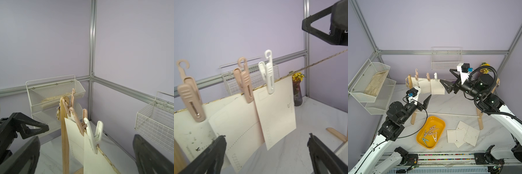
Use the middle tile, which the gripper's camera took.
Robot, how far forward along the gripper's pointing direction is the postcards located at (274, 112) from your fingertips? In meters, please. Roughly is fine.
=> 0.10 meters.
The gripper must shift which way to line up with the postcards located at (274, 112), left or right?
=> Right.
